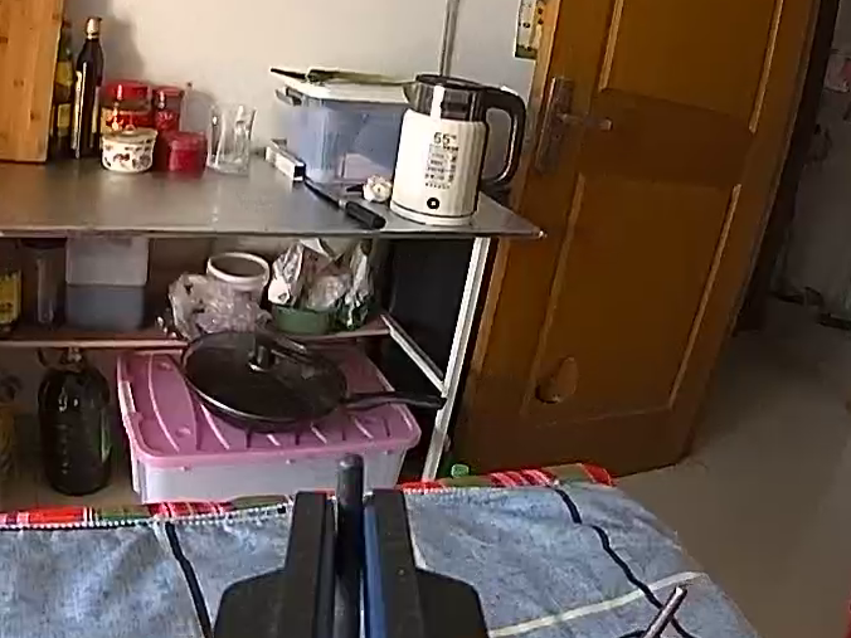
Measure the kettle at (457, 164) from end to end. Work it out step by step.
Physical size ≈ 24.2 cm
Opposite edges: (450, 224), (468, 81)
Apparent size = √((468 − 450)² + (224 − 81)²) = 144 px
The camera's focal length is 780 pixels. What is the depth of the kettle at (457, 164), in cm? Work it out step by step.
Distance = focal length × physical size ÷ apparent size = 780 × 24.2 ÷ 144 = 131.1 cm
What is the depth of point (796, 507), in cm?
191.3
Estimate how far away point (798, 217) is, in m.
3.154
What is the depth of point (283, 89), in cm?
143.1
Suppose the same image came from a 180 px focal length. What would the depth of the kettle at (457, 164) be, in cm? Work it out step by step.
Distance = focal length × physical size ÷ apparent size = 180 × 24.2 ÷ 144 = 30.2 cm
